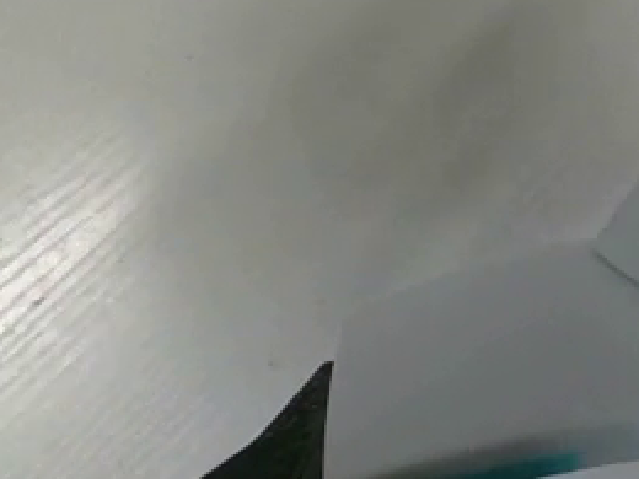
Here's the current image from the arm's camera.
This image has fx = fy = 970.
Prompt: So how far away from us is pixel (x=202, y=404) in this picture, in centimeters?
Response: approximately 30.5 cm

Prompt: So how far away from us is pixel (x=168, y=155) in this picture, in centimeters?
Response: approximately 29.8 cm

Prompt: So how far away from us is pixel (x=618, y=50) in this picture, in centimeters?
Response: approximately 31.6 cm

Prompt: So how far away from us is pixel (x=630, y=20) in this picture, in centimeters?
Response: approximately 31.6 cm

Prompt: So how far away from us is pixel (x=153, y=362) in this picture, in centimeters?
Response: approximately 30.2 cm

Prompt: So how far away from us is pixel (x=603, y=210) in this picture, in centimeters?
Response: approximately 31.9 cm

